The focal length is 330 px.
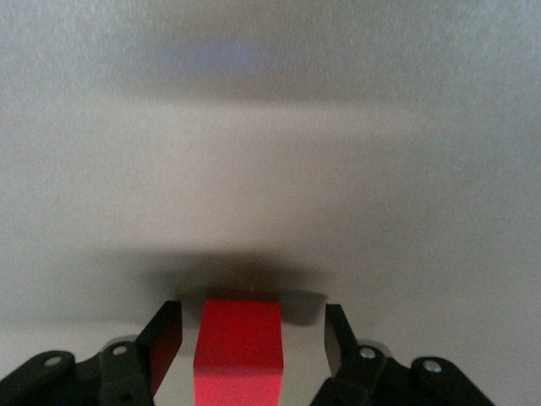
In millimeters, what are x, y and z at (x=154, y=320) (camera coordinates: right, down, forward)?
(-49, 47, 134)

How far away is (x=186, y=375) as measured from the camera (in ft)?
0.566

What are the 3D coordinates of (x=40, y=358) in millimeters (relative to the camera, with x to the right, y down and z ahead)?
(-73, 48, 102)

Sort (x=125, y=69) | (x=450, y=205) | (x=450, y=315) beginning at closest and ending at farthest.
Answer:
(x=125, y=69) < (x=450, y=205) < (x=450, y=315)

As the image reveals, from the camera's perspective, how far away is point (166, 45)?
10.1cm

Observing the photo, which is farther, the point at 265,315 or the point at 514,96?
the point at 265,315

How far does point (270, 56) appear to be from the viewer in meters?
0.104

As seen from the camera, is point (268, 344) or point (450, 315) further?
point (450, 315)

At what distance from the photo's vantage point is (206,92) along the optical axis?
0.108m

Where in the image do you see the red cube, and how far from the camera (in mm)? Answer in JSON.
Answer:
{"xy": [239, 349], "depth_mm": 127}

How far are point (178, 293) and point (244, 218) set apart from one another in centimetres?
5.0

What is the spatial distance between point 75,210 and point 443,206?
14.5cm

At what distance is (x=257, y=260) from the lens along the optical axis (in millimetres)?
140

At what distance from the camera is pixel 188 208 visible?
0.128m

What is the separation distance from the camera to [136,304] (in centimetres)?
15.0

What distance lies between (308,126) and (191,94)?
0.135 feet

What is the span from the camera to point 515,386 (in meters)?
0.179

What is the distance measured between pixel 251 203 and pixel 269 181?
0.038 feet
